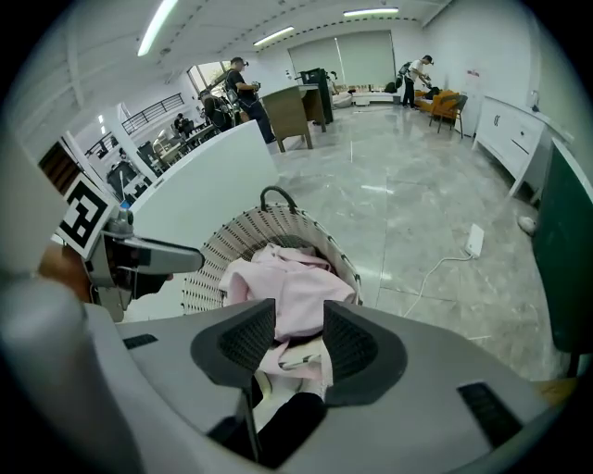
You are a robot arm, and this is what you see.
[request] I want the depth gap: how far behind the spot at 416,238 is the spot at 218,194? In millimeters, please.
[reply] approx. 160 mm
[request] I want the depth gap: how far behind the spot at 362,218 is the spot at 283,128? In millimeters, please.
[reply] approx. 701 mm
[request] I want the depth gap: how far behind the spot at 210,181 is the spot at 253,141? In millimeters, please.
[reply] approx. 221 mm
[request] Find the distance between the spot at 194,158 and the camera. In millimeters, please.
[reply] approx. 584 mm
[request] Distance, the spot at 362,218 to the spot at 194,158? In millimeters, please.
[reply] approx. 976 mm
